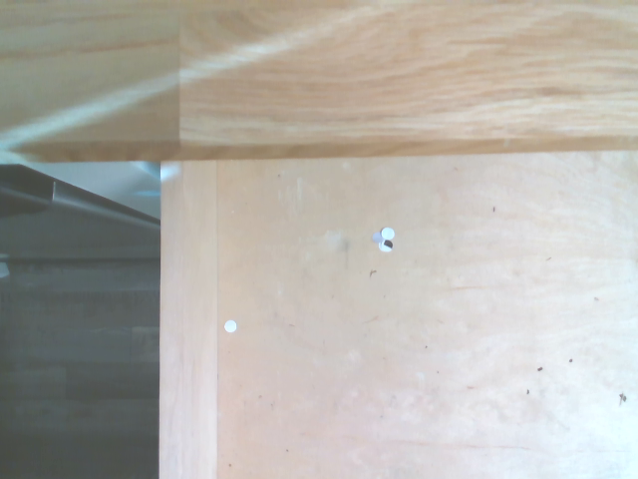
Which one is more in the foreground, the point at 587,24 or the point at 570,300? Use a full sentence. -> The nearer to the camera, of the point at 587,24 and the point at 570,300, is the point at 587,24.
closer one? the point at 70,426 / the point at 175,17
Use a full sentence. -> Of the point at 70,426 and the point at 175,17, the one in front from the camera's view is the point at 175,17.
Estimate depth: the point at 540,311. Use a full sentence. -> The distance between the lens and the point at 540,311 is 39.8 cm.
